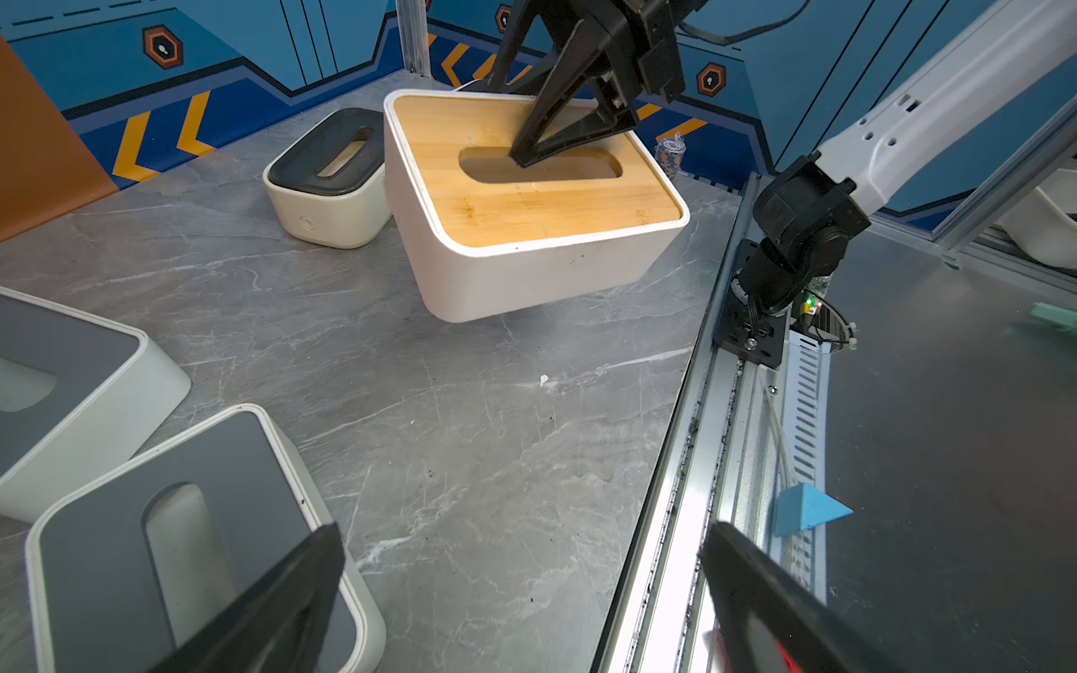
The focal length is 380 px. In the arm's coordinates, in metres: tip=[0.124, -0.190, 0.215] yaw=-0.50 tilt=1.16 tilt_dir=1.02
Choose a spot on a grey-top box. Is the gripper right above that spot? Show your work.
Grey-top box: at (105, 553)
Going straight down, the gripper lands at: (495, 619)
Error right in the picture ≈ -0.217 m
Error up in the picture ≈ 0.023 m
Picture right, in the arm's axes = (cos(yaw), sin(yaw)) = (cos(-0.50), sin(-0.50)) = (0.878, -0.479)
Picture up, in the arm's axes = (-sin(yaw), cos(yaw)) = (0.479, 0.878)
Move = error right × picture right + error up × picture up = -0.217 × (0.878, -0.479) + 0.023 × (0.479, 0.878) = (-0.180, 0.124) m
New position = tip + move = (0.124, -0.190) + (-0.180, 0.124) = (-0.056, -0.066) m
Distance to move = √((-0.180)² + 0.124²) = 0.219 m
Lined up (within 0.02 m)? 0.219 ≥ 0.02, so no
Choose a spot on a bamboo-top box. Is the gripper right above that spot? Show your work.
Bamboo-top box: at (542, 203)
Going straight down, the gripper lands at: (495, 619)
Error right in the picture ≈ 0.010 m
Error up in the picture ≈ 0.161 m
Picture right, in the arm's axes = (cos(yaw), sin(yaw)) = (cos(-0.50), sin(-0.50)) = (0.878, -0.479)
Picture up, in the arm's axes = (-sin(yaw), cos(yaw)) = (0.479, 0.878)
Move = error right × picture right + error up × picture up = 0.010 × (0.878, -0.479) + 0.161 × (0.479, 0.878) = (0.086, 0.137) m
New position = tip + move = (0.124, -0.190) + (0.086, 0.137) = (0.210, -0.053) m
Distance to move = √(0.086² + 0.137²) = 0.162 m
Lined up (within 0.02 m)? 0.162 ≥ 0.02, so no
